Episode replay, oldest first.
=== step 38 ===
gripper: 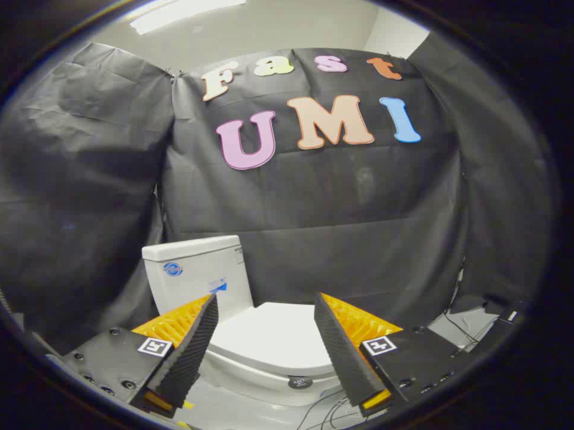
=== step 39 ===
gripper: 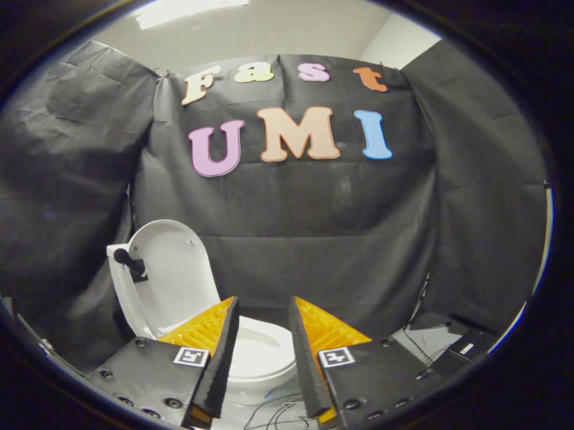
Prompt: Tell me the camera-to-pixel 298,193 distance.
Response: 83.0cm

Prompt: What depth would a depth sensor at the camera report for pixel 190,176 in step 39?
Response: 87.1cm

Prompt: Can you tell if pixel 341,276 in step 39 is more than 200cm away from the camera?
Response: no

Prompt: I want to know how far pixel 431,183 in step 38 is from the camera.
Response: 71.1cm

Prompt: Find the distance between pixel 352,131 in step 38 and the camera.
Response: 74.6cm

